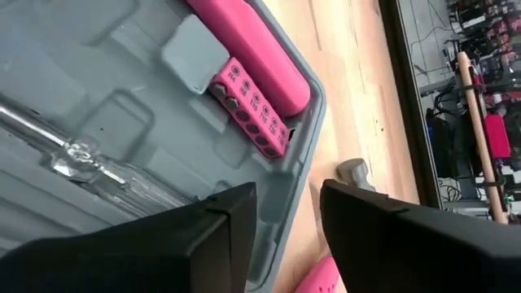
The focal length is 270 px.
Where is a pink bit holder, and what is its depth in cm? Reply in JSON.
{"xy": [253, 110], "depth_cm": 12.3}
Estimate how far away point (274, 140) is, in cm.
13.2
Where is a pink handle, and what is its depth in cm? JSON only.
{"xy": [253, 45], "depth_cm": 12.4}
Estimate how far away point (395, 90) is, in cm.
33.3
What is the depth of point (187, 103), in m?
0.111
